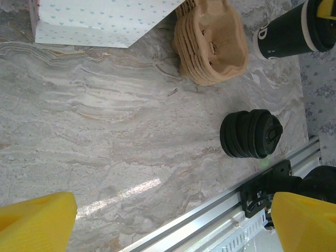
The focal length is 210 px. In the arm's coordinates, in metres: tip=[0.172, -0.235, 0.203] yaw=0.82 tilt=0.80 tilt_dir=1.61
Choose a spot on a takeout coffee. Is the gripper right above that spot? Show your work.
Takeout coffee: pixel (281, 36)
Where the gripper would land: (80, 166)
Offset right in the picture ~ 0.287 m
Offset up in the picture ~ 0.206 m
Picture right, in the arm's axes = (cos(yaw), sin(yaw)) = (cos(0.82), sin(0.82)) = (0.682, 0.731)
Picture up, in the arm's axes = (-sin(yaw), cos(yaw)) = (-0.731, 0.682)
Move = offset right * picture right + offset up * picture up = 0.287 * (0.682, 0.731) + 0.206 * (-0.731, 0.682) = (0.045, 0.350) m
Target = tip + move = (0.172, -0.235) + (0.045, 0.350) = (0.217, 0.115) m
Distance to move = sqrt(0.045**2 + 0.350**2) = 0.353 m
Lined up (within 0.02 m)? 0.353 >= 0.02, so no
